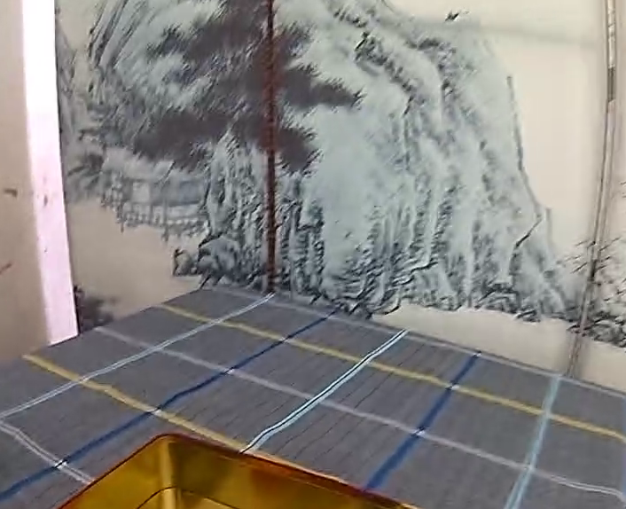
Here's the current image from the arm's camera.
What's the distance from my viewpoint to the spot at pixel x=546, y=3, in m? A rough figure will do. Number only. 0.64
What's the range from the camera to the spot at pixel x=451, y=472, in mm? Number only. 404
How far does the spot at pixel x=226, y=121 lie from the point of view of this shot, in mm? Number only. 867
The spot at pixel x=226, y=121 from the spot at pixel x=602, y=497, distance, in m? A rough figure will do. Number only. 0.74
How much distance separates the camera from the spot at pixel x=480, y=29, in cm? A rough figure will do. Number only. 68
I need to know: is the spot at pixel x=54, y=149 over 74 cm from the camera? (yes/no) yes
